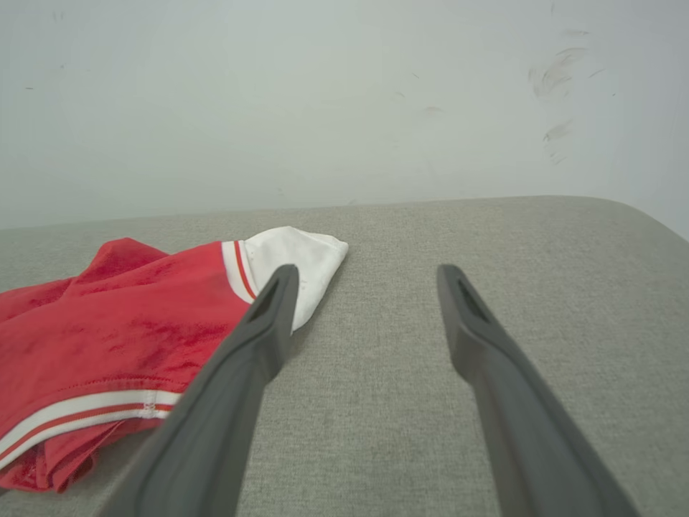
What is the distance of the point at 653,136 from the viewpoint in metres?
0.538

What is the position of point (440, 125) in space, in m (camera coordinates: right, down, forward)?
(0.156, -0.217, 0.558)

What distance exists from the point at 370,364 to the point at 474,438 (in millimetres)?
74

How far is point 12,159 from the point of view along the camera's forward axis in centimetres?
63.9

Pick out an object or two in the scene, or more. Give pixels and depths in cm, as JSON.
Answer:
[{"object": "garment", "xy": [85, 316], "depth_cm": 20.8}]

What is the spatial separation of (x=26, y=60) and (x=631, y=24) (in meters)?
0.913

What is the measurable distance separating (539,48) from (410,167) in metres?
0.255

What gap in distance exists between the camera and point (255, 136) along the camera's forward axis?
590 millimetres

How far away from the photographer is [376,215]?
0.408 metres

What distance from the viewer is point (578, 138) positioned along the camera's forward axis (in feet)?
1.808

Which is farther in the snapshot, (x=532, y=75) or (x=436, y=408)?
(x=532, y=75)

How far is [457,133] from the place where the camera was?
1.846ft

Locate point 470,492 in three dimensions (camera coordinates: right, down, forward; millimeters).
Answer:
(61, 114, 165)

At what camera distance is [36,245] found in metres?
0.427

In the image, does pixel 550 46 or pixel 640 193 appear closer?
pixel 550 46

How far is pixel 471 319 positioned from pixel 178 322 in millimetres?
177

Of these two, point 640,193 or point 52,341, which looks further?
point 640,193

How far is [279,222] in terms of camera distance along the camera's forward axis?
417 mm
